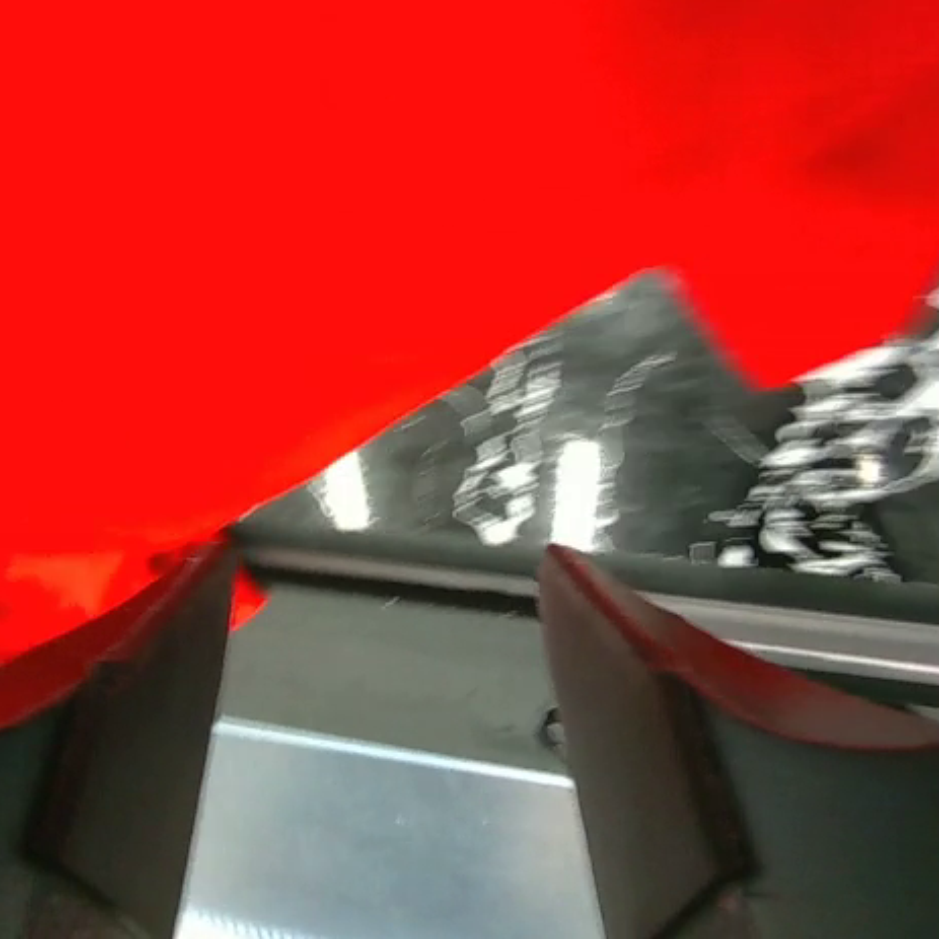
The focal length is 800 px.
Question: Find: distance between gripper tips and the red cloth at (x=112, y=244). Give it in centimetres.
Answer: The fingertips are 16.0 centimetres from the red cloth at (x=112, y=244).

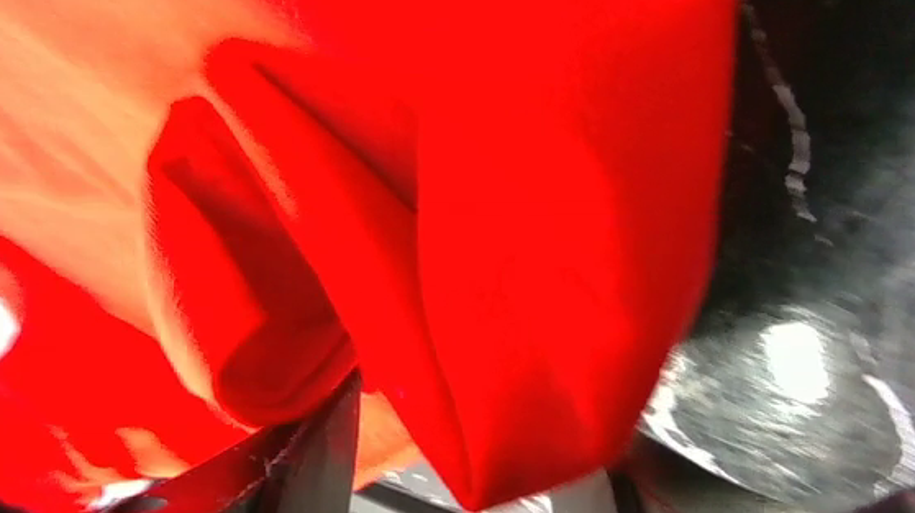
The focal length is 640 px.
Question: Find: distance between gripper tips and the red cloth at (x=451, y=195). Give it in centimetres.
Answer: The fingertips are 7.8 centimetres from the red cloth at (x=451, y=195).

